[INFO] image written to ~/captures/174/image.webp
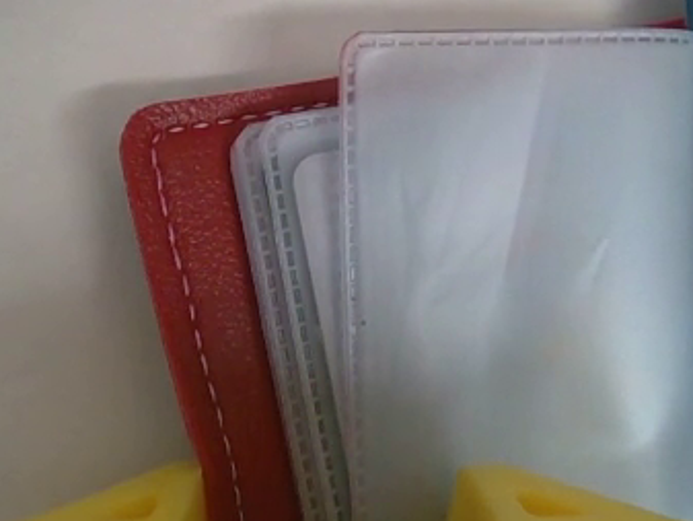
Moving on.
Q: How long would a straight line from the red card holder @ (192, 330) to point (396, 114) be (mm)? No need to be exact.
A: 32
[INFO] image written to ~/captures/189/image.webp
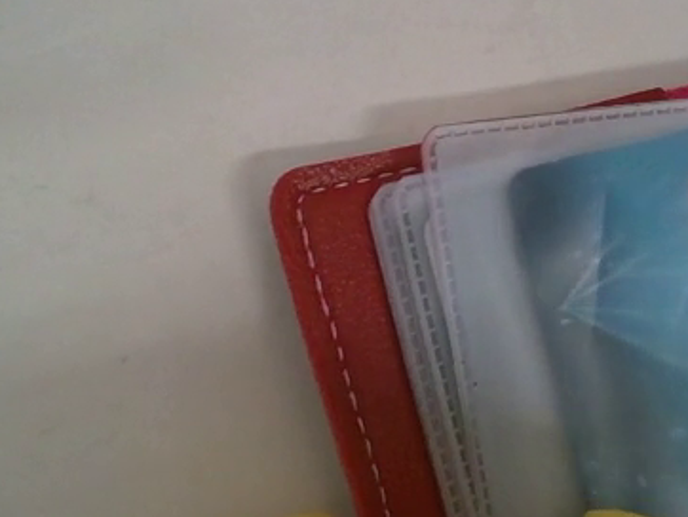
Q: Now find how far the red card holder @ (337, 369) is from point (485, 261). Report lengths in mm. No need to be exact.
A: 22
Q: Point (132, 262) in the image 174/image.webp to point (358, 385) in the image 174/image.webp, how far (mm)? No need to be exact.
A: 31
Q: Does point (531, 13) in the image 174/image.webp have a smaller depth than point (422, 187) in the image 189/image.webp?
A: No
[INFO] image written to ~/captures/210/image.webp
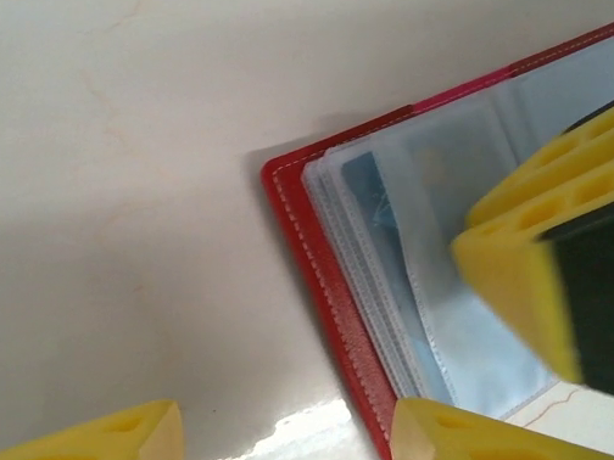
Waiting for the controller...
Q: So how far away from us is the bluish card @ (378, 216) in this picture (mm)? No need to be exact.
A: 146
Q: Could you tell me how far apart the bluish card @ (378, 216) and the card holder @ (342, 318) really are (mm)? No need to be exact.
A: 32
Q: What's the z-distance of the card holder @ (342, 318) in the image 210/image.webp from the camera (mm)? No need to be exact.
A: 143
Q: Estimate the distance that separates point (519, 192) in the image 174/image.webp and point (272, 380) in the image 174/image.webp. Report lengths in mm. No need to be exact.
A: 35
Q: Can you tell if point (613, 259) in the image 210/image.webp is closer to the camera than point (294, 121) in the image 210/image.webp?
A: Yes
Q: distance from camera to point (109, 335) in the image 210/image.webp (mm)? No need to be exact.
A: 125
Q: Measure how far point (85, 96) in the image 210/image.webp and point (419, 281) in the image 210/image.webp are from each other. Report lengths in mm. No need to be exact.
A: 110
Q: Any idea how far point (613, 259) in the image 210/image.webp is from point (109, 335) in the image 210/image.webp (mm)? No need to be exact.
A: 116
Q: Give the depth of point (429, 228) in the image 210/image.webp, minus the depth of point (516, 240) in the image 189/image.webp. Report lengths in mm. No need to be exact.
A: 60
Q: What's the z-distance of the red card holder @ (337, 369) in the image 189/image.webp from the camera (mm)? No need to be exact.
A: 91
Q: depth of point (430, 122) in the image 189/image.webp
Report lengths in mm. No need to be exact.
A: 102
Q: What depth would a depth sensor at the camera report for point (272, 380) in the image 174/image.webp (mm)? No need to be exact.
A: 91
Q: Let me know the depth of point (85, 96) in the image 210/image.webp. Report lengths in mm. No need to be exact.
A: 128
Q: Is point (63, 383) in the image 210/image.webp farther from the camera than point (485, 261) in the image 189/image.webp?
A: Yes
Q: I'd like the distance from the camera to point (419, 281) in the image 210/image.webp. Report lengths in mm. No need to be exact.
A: 148
